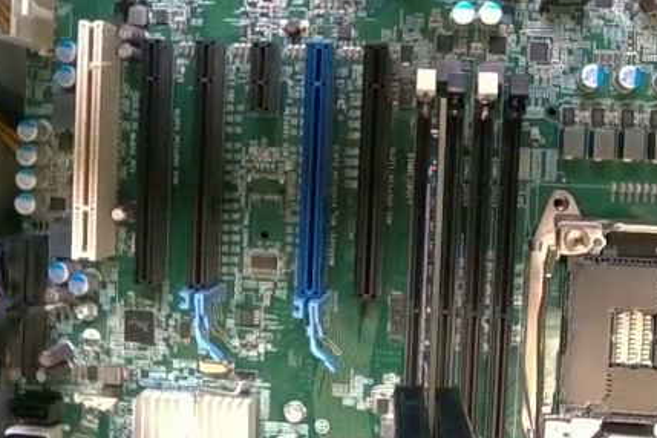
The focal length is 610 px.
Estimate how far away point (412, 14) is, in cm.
22.0
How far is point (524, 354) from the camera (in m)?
0.218
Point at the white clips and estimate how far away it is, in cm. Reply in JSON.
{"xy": [426, 81], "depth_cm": 20.2}
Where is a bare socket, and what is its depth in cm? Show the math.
Position in the image: (636, 333)
Endpoints: (628, 419), (638, 264)
Span in the image = sqrt((638 - 628)^2 + (419 - 264)^2) = 155 px
True span ≈ 5.6 cm
Depth = focal length * true span / span in the image = 610 * 5.6 / 155 = 22.0 cm
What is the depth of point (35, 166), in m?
0.225
